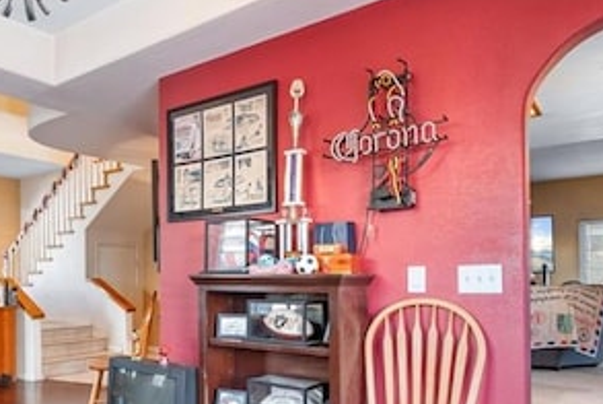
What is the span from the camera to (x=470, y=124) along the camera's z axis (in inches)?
105

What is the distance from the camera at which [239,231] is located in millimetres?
3075

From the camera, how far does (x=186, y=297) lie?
3.41 meters

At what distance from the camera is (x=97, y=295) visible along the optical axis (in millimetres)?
6433

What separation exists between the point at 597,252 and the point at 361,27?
891 cm

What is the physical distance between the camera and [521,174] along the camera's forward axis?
2.56 metres

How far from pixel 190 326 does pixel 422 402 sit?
156 cm

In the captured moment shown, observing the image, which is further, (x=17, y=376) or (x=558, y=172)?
(x=558, y=172)

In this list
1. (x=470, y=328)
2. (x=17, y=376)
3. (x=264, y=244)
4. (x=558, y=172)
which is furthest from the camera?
(x=558, y=172)

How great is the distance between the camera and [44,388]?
454 centimetres

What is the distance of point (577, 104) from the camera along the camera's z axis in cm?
605

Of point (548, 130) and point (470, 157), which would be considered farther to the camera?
point (548, 130)

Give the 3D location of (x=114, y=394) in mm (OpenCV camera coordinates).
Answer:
(-1168, 1205, 2954)

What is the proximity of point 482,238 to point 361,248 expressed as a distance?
57 cm

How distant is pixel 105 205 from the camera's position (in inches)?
253

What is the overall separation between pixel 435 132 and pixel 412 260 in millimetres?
614

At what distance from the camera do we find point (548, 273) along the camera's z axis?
1049 cm

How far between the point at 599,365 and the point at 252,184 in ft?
19.0

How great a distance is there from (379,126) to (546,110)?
3.90 meters

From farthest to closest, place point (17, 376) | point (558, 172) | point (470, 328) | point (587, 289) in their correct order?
point (558, 172) > point (587, 289) > point (17, 376) > point (470, 328)

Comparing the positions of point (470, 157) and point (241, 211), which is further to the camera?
point (241, 211)

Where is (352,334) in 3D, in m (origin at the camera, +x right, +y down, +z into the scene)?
(0.22, 0.66, 2.57)

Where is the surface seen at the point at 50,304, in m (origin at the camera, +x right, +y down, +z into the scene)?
(-3.60, 1.45, 6.74)
